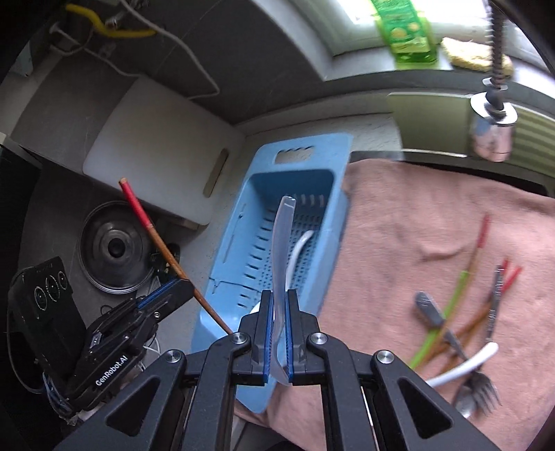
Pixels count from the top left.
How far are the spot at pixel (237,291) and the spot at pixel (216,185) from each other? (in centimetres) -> Around 29.0cm.
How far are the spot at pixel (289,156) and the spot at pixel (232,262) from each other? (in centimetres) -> Around 19.2cm.
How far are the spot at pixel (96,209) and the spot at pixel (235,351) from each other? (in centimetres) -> Around 72.2cm.
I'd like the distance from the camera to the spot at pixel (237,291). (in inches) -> 14.4in from the camera.
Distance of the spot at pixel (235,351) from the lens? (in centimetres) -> Maybe 7.2cm.
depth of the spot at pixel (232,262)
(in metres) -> Maybe 0.352m.
